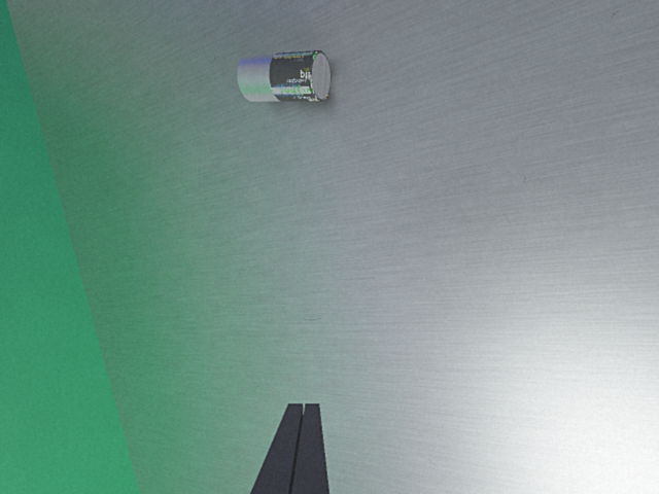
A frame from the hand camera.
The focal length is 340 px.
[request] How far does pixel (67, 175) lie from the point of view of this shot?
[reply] 13.2 inches
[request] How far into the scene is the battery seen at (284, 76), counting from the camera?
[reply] 7.4 inches
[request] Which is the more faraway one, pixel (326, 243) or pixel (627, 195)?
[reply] Pixel (326, 243)
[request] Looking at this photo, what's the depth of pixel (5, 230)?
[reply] 18.7 inches
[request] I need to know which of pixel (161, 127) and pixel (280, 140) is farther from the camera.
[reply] Pixel (161, 127)
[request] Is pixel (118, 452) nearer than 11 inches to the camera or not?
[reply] No
